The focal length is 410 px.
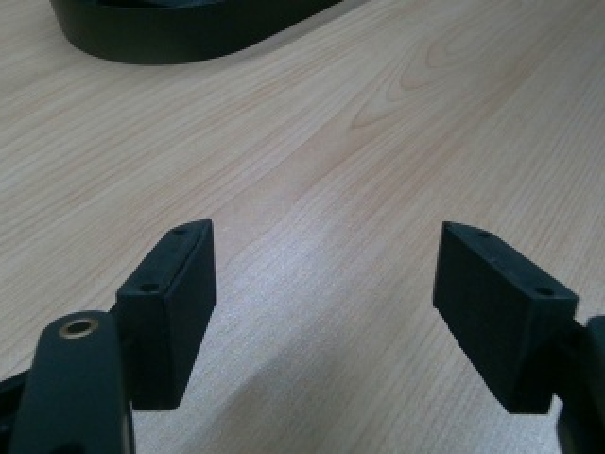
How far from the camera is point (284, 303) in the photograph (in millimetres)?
135

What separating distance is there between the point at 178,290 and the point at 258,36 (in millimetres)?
215

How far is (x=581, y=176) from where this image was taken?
0.181 meters

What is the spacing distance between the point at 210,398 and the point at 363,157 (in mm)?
118

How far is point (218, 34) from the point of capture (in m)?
0.227

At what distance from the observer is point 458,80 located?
227mm

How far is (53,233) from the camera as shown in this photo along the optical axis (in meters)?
0.149

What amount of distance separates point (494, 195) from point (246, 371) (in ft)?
0.400

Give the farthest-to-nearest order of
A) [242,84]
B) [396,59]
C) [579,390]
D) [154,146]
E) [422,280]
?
[396,59] > [242,84] > [154,146] > [422,280] > [579,390]

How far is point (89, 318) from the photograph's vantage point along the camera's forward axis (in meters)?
0.066

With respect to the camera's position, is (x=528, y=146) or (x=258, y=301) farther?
(x=528, y=146)

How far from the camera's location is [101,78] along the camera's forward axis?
21.8cm

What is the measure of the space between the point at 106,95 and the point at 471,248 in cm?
19.8

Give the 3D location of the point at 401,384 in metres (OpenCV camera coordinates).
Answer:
(0.029, 0.046, 0.120)

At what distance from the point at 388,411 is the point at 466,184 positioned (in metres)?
0.102

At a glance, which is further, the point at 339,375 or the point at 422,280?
the point at 422,280

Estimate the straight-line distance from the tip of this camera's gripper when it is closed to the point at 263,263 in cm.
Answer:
3.9

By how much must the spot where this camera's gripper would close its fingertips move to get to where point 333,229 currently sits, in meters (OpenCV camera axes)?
(0.006, -0.005, 0.044)

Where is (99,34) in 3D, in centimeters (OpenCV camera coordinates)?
(-11.2, -10.6, 22.0)

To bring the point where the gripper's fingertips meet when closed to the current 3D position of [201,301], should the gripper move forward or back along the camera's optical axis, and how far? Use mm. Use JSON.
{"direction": "back", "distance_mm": 26}

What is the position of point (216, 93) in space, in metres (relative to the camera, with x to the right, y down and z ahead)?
(-0.045, -0.070, 0.212)

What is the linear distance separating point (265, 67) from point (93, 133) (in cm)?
10.0

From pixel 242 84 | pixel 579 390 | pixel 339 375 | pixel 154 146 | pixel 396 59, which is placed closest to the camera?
pixel 579 390

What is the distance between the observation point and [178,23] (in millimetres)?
213

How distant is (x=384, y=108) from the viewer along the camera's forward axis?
208 mm

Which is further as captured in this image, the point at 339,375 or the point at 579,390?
the point at 339,375

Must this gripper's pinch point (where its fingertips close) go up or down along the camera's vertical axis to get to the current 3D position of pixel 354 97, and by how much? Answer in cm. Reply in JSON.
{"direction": "up", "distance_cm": 7.4}
